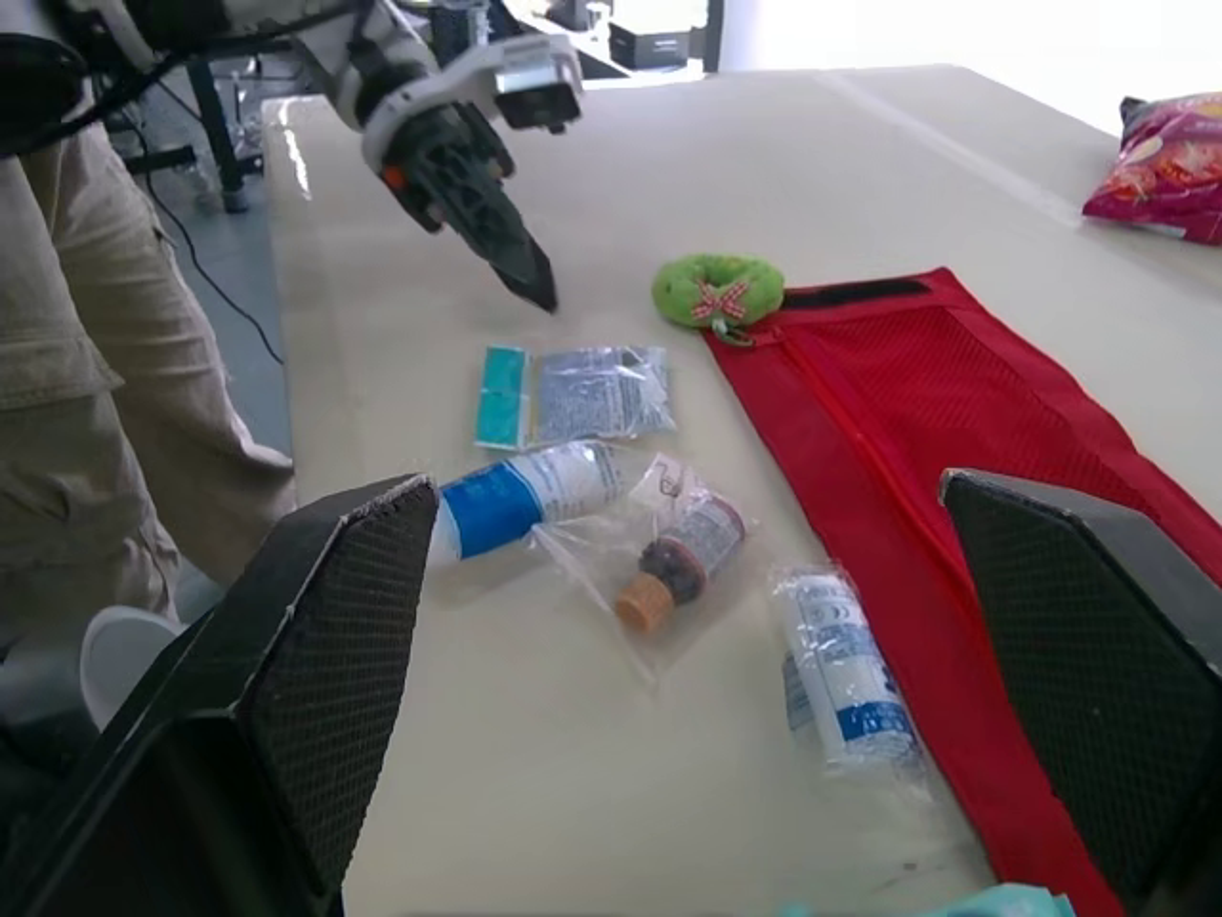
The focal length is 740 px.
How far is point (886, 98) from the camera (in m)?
0.811
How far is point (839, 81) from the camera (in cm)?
85.1
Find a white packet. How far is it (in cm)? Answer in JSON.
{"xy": [655, 558], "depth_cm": 29.6}
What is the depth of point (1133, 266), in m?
0.541
